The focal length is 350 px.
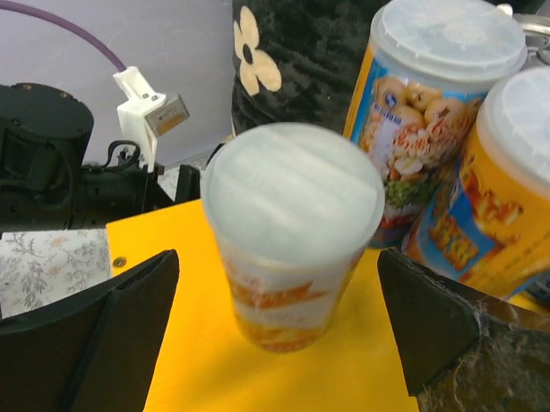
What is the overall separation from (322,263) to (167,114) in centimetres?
25.4

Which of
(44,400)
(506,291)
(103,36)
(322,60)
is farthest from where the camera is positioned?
(103,36)

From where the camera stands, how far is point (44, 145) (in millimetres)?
232

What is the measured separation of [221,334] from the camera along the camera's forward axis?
0.692 ft

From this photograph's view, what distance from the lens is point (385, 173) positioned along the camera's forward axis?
0.606 ft

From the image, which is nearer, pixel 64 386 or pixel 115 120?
pixel 64 386

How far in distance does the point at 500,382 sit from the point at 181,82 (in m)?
0.684

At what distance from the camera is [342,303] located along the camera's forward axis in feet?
0.735

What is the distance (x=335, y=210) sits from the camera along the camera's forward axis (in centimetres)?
12.1

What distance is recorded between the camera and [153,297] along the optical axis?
0.120 m

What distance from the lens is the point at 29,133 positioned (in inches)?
8.84

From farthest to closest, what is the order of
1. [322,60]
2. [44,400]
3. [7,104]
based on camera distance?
[322,60] → [7,104] → [44,400]

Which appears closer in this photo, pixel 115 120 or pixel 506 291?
pixel 506 291

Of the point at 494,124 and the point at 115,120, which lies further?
the point at 115,120

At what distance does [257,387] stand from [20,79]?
1.878 ft

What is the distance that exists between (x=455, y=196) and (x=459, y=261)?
31 mm

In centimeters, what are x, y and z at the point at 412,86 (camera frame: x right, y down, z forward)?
(5.6, -4.9, 14.3)

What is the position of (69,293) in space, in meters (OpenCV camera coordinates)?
(-0.342, 0.145, 0.581)

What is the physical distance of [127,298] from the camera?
100 millimetres

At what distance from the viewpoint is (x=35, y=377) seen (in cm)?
6.3

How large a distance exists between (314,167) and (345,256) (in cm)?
3.6

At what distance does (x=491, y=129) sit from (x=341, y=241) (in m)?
0.065

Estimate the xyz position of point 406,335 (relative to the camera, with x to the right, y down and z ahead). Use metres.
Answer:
(0.045, 0.044, 0.117)
